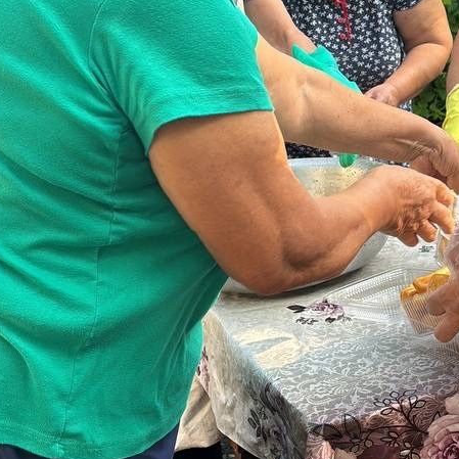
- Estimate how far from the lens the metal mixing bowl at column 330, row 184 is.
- 212.1cm.
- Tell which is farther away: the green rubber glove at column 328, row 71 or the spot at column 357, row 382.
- The green rubber glove at column 328, row 71.
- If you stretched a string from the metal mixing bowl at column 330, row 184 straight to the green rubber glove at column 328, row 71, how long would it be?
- 19.0cm.
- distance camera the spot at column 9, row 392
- 142.2cm.
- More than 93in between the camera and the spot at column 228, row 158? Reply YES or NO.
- NO.
